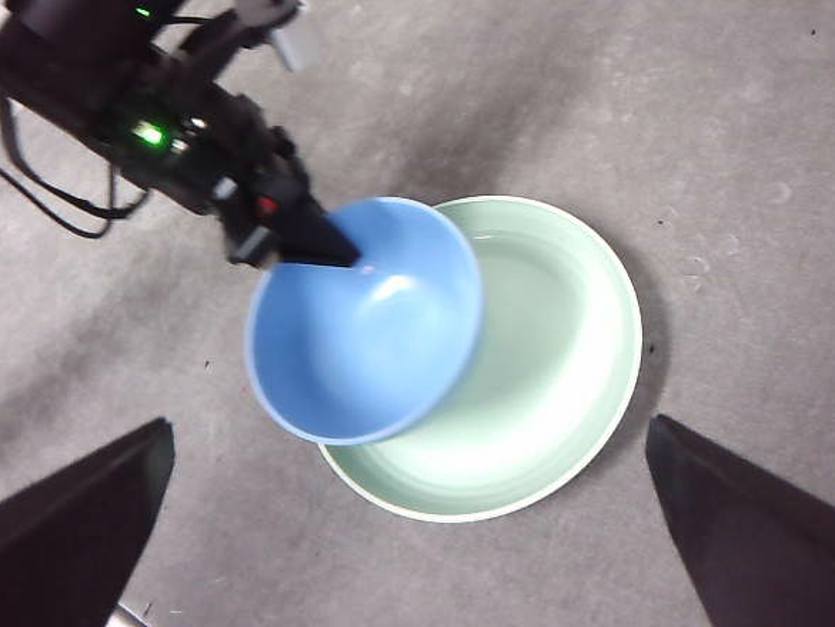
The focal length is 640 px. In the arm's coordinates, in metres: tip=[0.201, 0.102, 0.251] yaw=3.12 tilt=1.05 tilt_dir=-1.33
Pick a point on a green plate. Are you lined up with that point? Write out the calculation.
Green plate: pixel (538, 402)
Going straight down, the gripper lands at: (614, 619)
Gap right in the picture ≈ -0.019 m
Gap up in the picture ≈ 0.107 m
Picture right, in the arm's axes = (cos(yaw), sin(yaw)) = (cos(3.12), sin(3.12)) = (-1.000, 0.022)
Picture up, in the arm's axes = (-sin(yaw), cos(yaw)) = (-0.022, -1.000)
Move = gap right × picture right + gap up × picture up = -0.019 × (-1.000, 0.022) + 0.107 × (-0.022, -1.000) = (0.017, -0.107) m
New position = tip + move = (0.201, 0.102) + (0.017, -0.107) = (0.218, -0.005) m
Length of the move = √(0.017² + (-0.107)²) = 0.108 m
Lined up (within 0.02 m)? 0.108 ≥ 0.02, so no
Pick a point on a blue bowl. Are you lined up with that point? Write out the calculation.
Blue bowl: pixel (356, 349)
Going straight down, the gripper lands at: (614, 619)
Gap right in the picture ≈ -0.119 m
Gap up in the picture ≈ 0.145 m
Picture right, in the arm's axes = (cos(yaw), sin(yaw)) = (cos(3.12), sin(3.12)) = (-1.000, 0.022)
Picture up, in the arm's axes = (-sin(yaw), cos(yaw)) = (-0.022, -1.000)
Move = gap right × picture right + gap up × picture up = -0.119 × (-1.000, 0.022) + 0.145 × (-0.022, -1.000) = (0.116, -0.148) m
New position = tip + move = (0.201, 0.102) + (0.116, -0.148) = (0.317, -0.046) m
Length of the move = √(0.116² + (-0.148)²) = 0.188 m
Lined up (within 0.02 m)? 0.188 ≥ 0.02, so no
